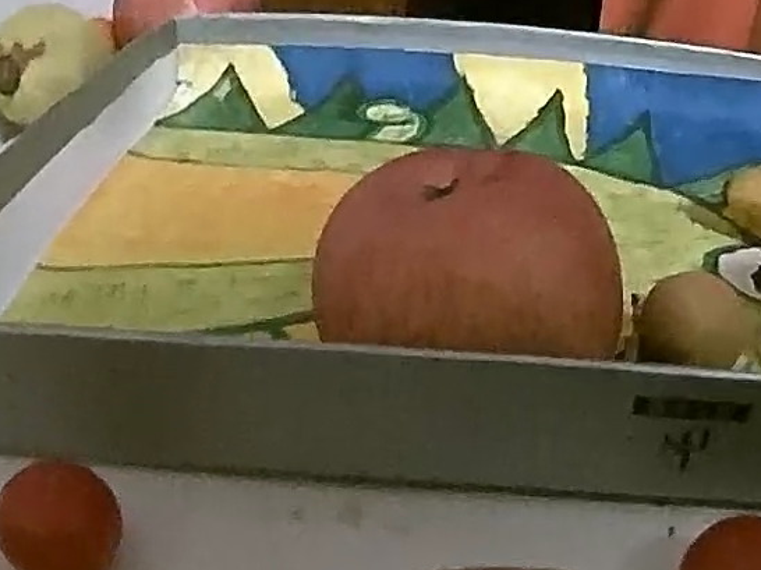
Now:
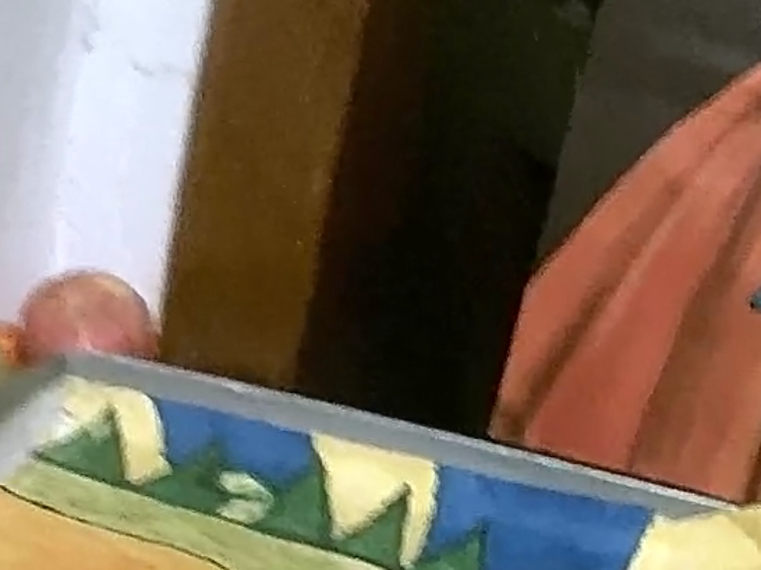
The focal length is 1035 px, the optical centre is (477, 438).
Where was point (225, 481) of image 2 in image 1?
[367, 112]
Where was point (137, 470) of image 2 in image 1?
[271, 117]
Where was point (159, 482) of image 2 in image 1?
[298, 123]
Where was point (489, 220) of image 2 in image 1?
out of view
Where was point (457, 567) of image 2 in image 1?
[629, 155]
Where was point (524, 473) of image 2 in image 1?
[676, 62]
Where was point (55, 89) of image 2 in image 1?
out of view
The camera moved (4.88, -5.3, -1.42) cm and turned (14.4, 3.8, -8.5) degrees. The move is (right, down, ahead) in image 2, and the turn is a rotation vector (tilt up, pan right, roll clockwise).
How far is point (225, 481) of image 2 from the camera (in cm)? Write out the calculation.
In image 1: (367, 112)
Lens distortion: too large to triangulate
Depth by eye ≈ 43.3 cm
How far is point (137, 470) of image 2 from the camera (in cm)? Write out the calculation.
In image 1: (271, 117)
Lens distortion: too large to triangulate
Depth by eye ≈ 42.5 cm
